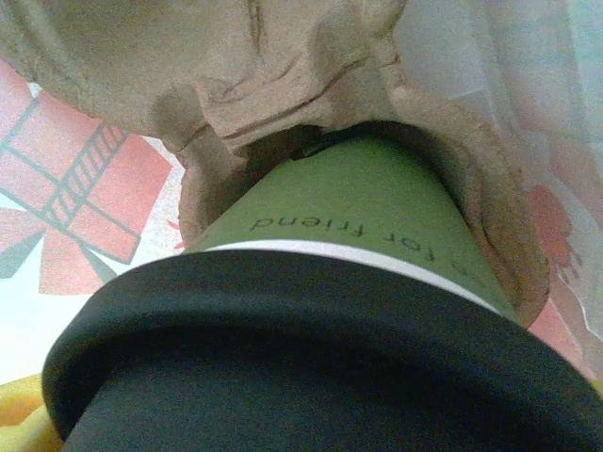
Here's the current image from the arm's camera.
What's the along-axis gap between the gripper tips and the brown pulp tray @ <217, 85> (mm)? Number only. 52
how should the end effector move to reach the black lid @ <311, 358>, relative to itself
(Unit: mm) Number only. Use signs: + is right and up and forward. +1, +35, -31
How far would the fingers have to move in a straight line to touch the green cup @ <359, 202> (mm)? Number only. 46
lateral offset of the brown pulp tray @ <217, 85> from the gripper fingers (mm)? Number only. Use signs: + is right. -26
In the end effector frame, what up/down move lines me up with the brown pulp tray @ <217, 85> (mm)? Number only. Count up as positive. +63
